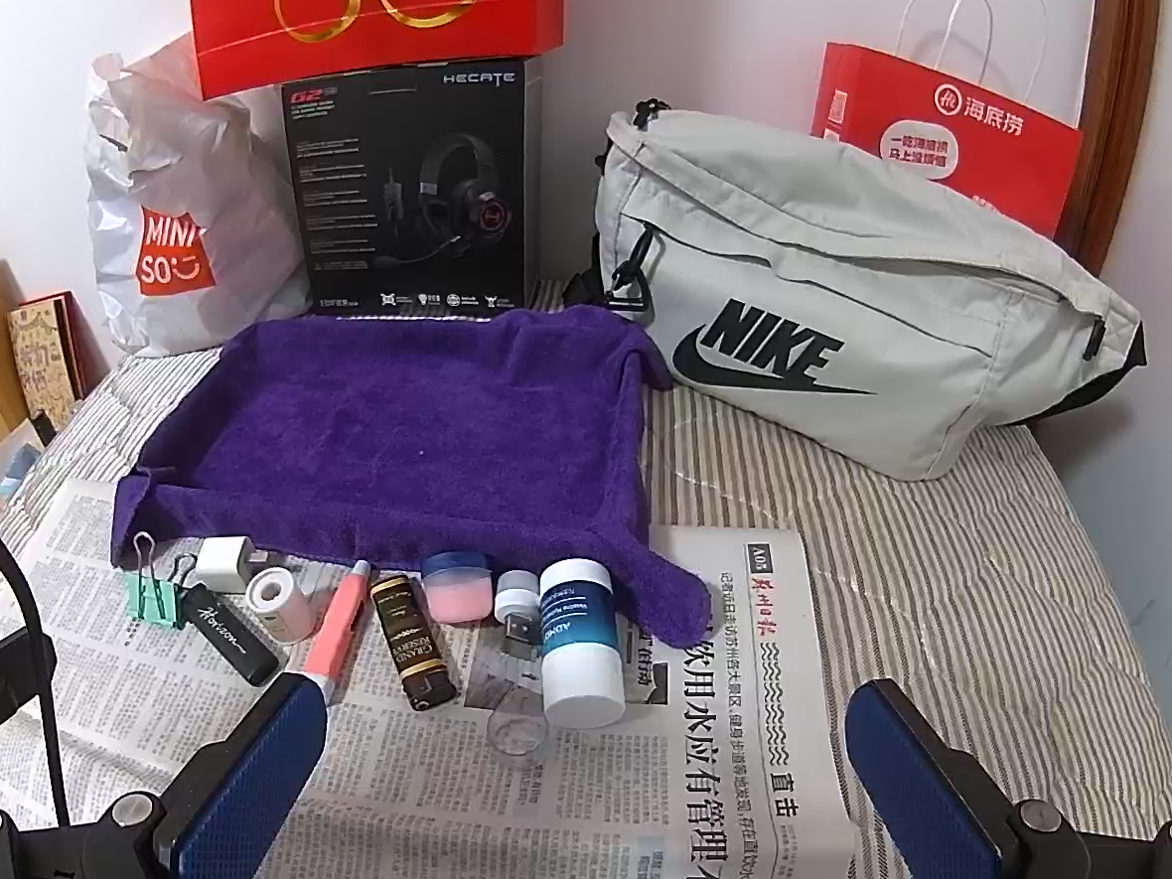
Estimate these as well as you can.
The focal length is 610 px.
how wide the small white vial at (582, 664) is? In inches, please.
around 1.3 inches
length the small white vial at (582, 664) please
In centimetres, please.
around 8.1 centimetres
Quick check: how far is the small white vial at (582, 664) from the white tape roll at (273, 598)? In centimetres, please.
around 16.7 centimetres
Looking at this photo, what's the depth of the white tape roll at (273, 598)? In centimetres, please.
around 28.9 centimetres
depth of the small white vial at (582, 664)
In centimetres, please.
around 25.7 centimetres
